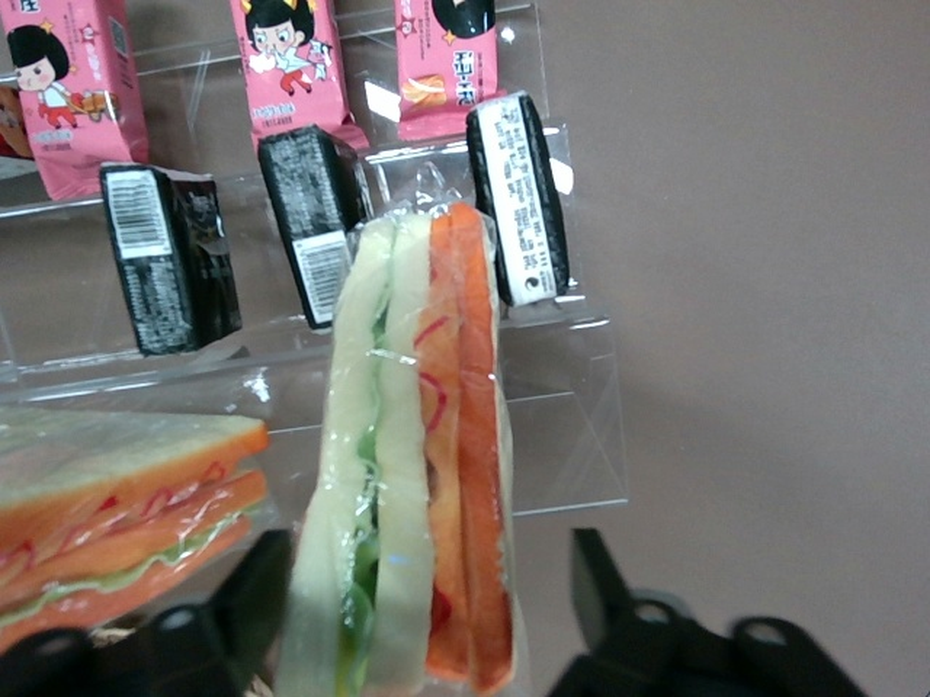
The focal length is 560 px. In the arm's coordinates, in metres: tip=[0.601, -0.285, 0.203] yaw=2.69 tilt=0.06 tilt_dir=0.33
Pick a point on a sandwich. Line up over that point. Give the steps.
Sandwich: pixel (121, 501)
Spot straight below the gripper: (436, 541)
Offset right in the picture ≈ -0.095 m
Offset up in the picture ≈ 0.008 m
Picture right, in the arm's axes = (cos(yaw), sin(yaw)) = (cos(2.69), sin(2.69)) = (-0.900, 0.436)
Picture up, in the arm's axes = (-sin(yaw), cos(yaw)) = (-0.436, -0.900)
Move = offset right * picture right + offset up * picture up = -0.095 * (-0.900, 0.436) + 0.008 * (-0.436, -0.900) = (0.082, -0.049) m
Goal = tip + move = (0.601, -0.285) + (0.082, -0.049) = (0.683, -0.334) m
Distance to move = sqrt(0.082^2 + (-0.049)^2) = 0.096 m
Lined up before the move (within 0.02 m)? 0.096 >= 0.02, so no
